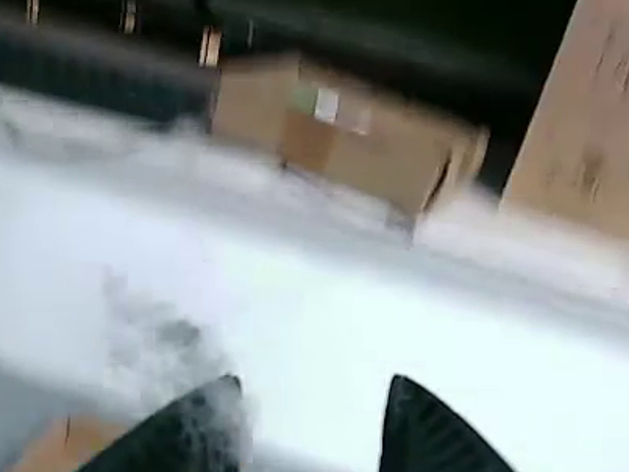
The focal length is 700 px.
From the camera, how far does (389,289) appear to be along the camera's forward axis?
55.1cm

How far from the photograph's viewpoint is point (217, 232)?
560mm

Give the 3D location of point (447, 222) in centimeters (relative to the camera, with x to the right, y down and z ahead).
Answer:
(9.7, -1.0, 52.0)

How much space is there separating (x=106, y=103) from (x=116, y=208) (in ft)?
0.272

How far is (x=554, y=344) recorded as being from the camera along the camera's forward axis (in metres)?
0.541

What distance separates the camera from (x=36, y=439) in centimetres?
55.7

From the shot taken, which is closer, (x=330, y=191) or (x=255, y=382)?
(x=330, y=191)

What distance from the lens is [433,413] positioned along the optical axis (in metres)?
0.118

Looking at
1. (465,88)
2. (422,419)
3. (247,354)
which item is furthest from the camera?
(465,88)

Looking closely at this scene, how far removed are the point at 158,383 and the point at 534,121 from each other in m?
0.388

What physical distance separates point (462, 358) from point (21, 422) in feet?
1.195

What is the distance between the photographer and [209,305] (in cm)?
58.8

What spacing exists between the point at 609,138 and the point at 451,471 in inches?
18.16

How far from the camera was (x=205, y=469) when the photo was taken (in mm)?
110

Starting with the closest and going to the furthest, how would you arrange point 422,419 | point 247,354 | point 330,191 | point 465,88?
1. point 422,419
2. point 330,191
3. point 247,354
4. point 465,88

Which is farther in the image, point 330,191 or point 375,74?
point 375,74

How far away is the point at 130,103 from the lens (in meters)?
0.551

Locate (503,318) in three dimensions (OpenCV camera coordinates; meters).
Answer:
(0.144, 0.063, 0.541)

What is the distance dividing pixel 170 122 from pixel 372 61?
0.742ft

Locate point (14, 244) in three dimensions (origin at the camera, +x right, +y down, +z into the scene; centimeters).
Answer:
(-25.9, 0.7, 60.4)

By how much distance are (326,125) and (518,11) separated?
239 mm

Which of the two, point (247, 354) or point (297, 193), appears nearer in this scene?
point (297, 193)

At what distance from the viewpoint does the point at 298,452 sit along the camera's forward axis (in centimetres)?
61.4
